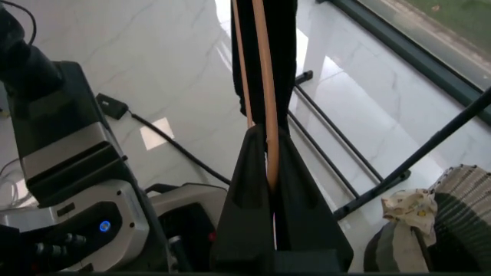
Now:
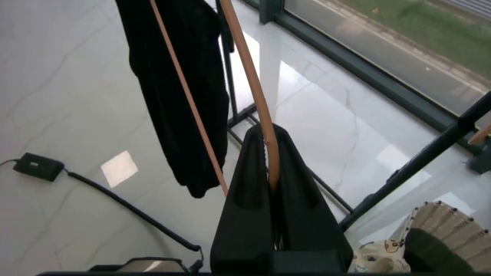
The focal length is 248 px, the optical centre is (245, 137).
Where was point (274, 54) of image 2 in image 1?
[324, 33]
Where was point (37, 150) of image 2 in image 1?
[108, 92]
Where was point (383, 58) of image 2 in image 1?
[439, 44]
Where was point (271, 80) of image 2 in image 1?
[318, 56]
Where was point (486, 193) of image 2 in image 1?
out of view
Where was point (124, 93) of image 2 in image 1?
[183, 53]
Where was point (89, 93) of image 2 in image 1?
[152, 51]
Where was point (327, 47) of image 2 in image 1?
[381, 30]
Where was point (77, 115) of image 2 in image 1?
[141, 68]
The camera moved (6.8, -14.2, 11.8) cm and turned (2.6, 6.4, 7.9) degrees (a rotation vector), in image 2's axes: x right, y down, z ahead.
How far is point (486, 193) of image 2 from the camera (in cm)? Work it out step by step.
In image 1: out of view, so can't triangulate
Estimated depth ≈ 111.7 cm
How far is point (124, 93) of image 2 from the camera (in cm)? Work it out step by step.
In image 1: (183, 53)
Lens distortion: small
Without the rotation = (183, 53) rotated by (-2.6, -6.4, -7.9) degrees = (143, 74)
Disparity in x = 143 − 124 = 19 px
Pixels from centre = 143 − 245 = -102 px
Depth = (focal length × move right − pixels from centre × move ahead) ÷ disparity = (248 × 6.8 − (-102) × 11.8) ÷ 19 = (1686.4 − (-1203.6)) ÷ 19 = 2890 ÷ 19 = 152.1 cm
